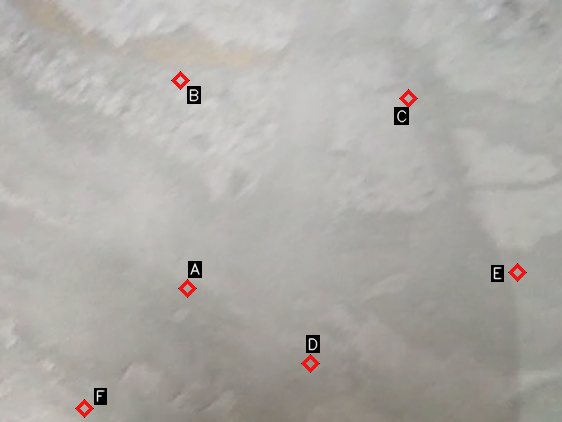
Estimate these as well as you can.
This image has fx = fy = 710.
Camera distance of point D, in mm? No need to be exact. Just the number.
93
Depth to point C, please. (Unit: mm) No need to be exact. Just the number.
87
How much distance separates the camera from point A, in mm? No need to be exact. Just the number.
94
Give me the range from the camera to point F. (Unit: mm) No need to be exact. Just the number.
98
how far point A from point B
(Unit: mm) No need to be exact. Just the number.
27
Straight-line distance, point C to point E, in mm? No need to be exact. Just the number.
26
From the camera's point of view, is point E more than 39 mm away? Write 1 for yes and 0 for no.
1
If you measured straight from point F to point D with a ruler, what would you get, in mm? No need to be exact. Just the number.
33
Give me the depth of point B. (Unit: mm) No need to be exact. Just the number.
90
